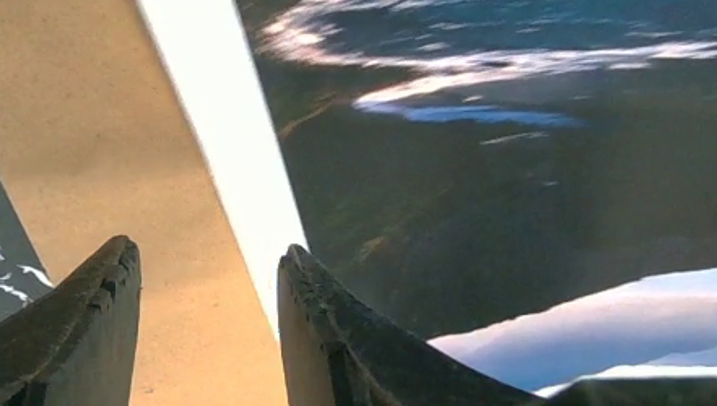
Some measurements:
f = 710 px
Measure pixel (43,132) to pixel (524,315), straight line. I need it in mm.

166 mm

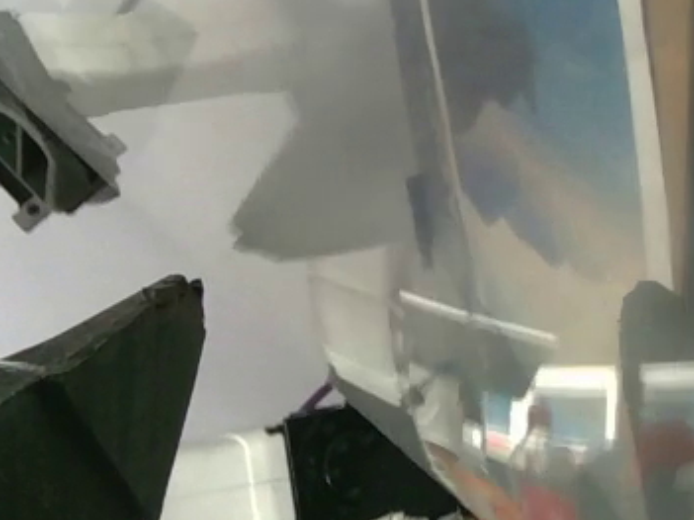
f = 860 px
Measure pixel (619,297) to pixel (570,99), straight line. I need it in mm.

73 mm

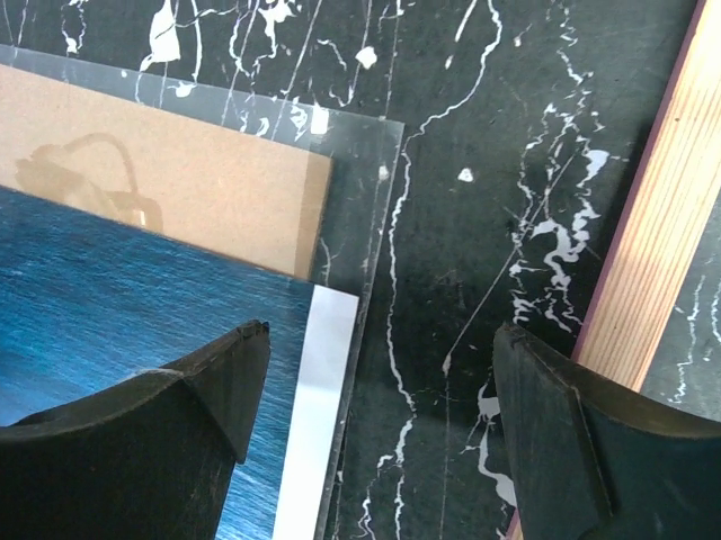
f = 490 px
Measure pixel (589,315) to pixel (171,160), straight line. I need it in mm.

153 mm

